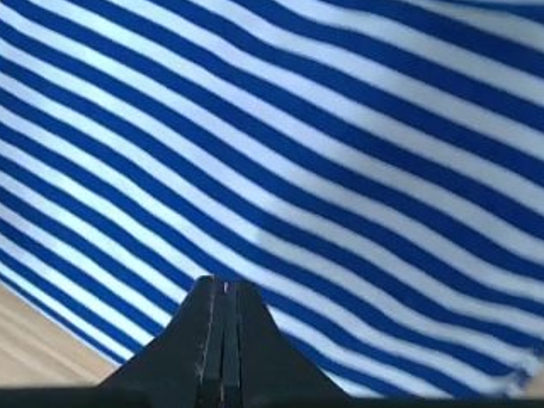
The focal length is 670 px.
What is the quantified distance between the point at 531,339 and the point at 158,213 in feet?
0.353

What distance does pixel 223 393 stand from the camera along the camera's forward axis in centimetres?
8.2

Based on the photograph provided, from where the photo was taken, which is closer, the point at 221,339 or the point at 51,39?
the point at 221,339

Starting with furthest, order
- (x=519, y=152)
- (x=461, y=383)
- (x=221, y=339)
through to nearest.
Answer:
(x=461, y=383) → (x=519, y=152) → (x=221, y=339)

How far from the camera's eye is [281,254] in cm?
18.5

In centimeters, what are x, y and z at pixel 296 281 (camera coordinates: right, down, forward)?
(0.7, 2.1, 18.5)

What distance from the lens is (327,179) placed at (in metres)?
0.173

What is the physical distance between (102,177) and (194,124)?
3.8 centimetres

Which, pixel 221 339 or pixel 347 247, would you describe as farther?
pixel 347 247

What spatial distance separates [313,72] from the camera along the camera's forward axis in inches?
6.60

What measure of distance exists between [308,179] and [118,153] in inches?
2.42

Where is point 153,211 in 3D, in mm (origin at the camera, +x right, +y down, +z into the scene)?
(-36, 2, 199)

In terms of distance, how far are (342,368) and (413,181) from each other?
0.187ft

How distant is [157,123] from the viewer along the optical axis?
0.192m

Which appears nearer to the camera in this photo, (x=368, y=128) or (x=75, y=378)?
(x=368, y=128)

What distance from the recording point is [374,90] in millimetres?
162

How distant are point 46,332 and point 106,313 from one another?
0.169 ft

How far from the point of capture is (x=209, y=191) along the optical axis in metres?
0.189

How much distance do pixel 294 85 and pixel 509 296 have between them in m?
0.074

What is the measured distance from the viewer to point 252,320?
112mm

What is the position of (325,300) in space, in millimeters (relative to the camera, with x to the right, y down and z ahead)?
(14, 26, 183)

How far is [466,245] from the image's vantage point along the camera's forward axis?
16.3 cm

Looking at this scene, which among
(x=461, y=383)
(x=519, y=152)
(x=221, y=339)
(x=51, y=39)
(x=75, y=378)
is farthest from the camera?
(x=75, y=378)
